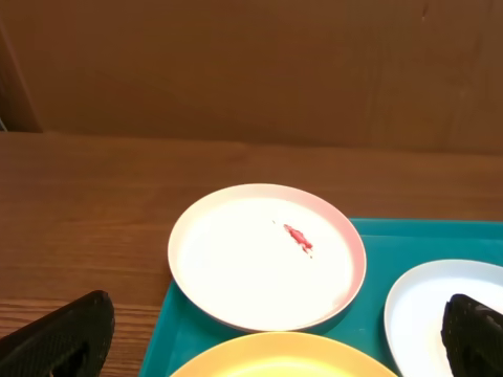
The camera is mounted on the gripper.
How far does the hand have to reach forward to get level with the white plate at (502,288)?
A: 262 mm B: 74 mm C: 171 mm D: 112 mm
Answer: C
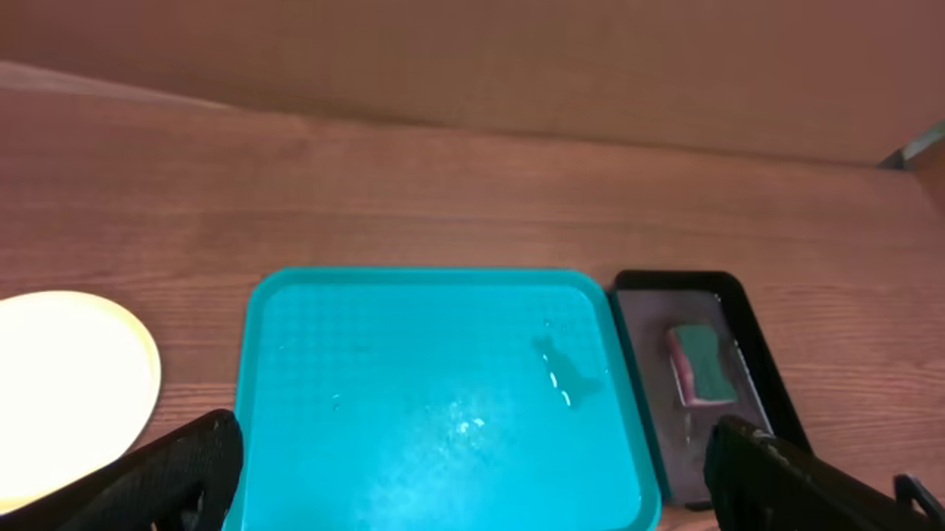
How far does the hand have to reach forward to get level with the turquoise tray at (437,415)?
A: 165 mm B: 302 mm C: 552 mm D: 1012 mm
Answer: B
